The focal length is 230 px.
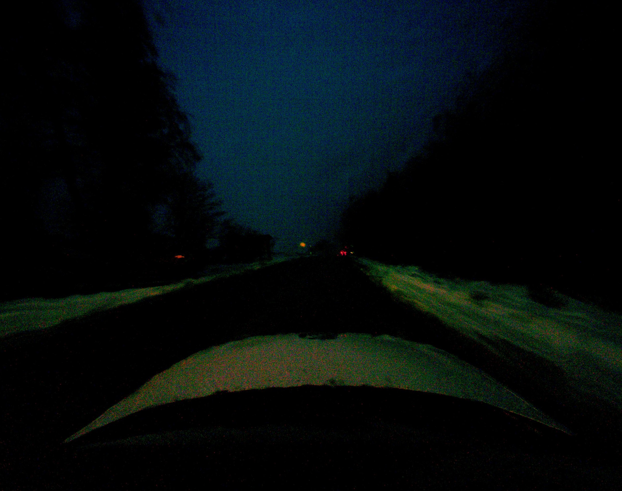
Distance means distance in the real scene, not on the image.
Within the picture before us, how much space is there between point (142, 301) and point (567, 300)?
32.8 feet

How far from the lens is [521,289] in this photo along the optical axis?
5560mm

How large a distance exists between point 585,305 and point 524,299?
86cm

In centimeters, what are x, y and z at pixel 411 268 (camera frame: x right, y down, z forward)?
(510, 130, 1237)

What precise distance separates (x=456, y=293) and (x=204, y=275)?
10857mm

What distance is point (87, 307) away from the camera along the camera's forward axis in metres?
5.70

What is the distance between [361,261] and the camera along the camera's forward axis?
2043 centimetres

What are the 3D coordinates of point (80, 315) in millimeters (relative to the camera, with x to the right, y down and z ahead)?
(-5139, 1544, 5103)

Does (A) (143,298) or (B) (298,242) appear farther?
(B) (298,242)

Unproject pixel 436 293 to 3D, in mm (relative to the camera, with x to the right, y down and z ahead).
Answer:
(3334, 1345, 6409)

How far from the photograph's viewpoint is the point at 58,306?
600 centimetres

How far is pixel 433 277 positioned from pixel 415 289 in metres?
2.70

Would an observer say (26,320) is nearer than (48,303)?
Yes

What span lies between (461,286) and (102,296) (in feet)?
35.0

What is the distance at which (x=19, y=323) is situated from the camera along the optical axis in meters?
4.59

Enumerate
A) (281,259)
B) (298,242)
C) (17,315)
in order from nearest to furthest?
(17,315) < (281,259) < (298,242)

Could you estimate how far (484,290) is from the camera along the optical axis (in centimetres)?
607

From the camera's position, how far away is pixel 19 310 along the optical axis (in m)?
5.85

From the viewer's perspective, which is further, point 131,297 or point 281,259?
point 281,259

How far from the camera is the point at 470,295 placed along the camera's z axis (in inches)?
217

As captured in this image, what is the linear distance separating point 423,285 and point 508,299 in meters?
2.63

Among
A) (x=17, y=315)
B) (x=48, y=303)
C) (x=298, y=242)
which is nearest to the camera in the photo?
(x=17, y=315)

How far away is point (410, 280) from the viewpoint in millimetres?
8925
